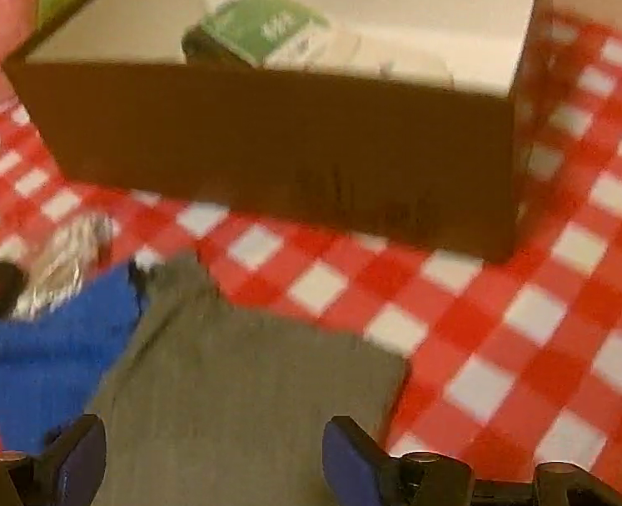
Estimate depth: the brown box at (283, 146).
Answer:
34.1 centimetres
Depth estimate for the surface at (440, 221), please.
Answer:
33.5 centimetres
Give an estimate of the distance between the surface at (392, 369) and the surface at (365, 308).
Answer:
5.0 centimetres
